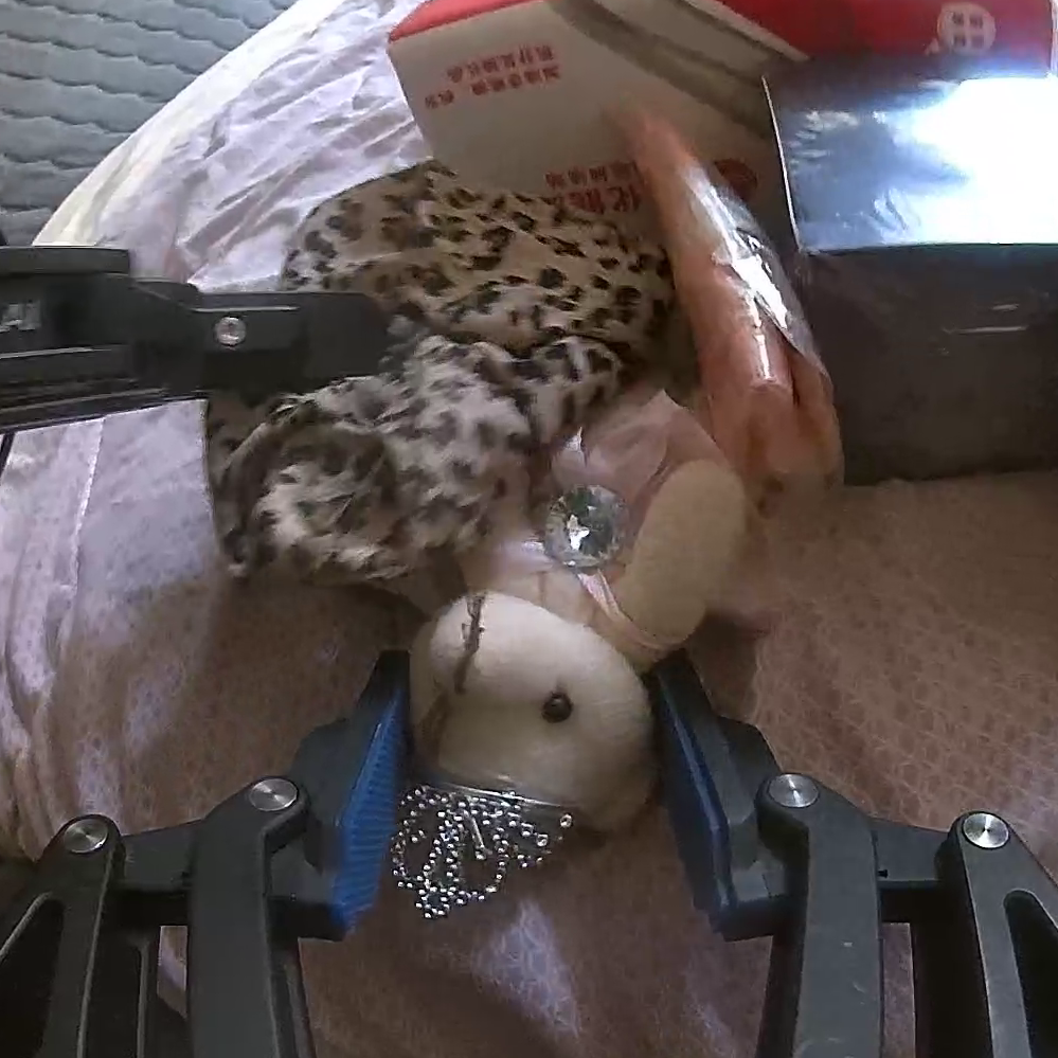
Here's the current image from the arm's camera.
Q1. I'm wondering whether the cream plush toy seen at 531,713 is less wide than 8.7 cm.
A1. Yes

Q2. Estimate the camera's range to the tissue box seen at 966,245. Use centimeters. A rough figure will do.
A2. 8

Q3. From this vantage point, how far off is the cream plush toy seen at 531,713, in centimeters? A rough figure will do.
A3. 10

